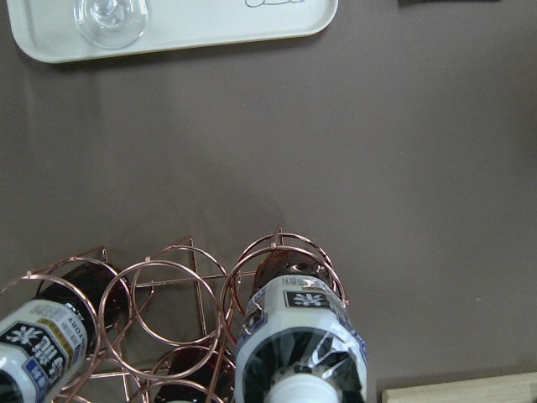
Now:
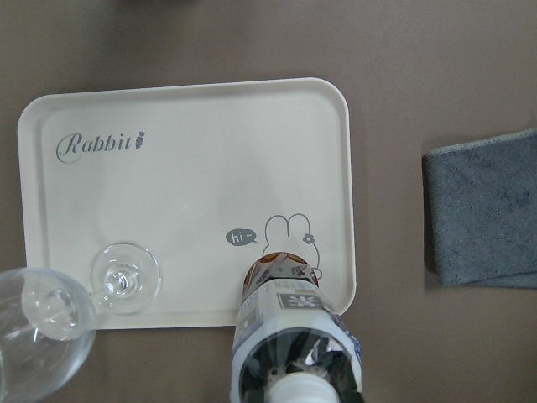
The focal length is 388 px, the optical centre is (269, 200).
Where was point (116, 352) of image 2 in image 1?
[108, 92]
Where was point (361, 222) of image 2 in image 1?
out of view
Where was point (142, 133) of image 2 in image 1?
out of view
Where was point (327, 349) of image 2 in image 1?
moved
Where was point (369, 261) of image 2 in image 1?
out of view
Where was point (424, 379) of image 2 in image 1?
[405, 91]
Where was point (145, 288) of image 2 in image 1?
[133, 18]
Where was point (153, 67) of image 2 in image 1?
out of view
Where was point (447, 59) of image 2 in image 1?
out of view
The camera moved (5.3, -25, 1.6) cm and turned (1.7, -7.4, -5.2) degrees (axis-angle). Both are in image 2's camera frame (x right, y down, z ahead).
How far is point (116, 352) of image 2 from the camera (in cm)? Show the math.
In image 1: (108, 92)
Lens distortion: small
With the camera's turn undone = (108, 92) rotated by (-1.7, 7.4, 5.2) degrees = (174, 97)
Disparity in y = 97 - 352 = -255 px
Pixels from centre = 97 - 200 = -103 px
Depth = (focal length * move down - pixels from centre * move ahead) / disparity = (388 * (-25) - (-103) * 1.6) / (-255) = (-9700 - (-164.8)) / (-255) = -9535.2 / (-255) = 37.4 cm
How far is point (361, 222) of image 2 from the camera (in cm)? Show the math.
In image 1: out of view, so can't triangulate
Depth ~ 35.8 cm
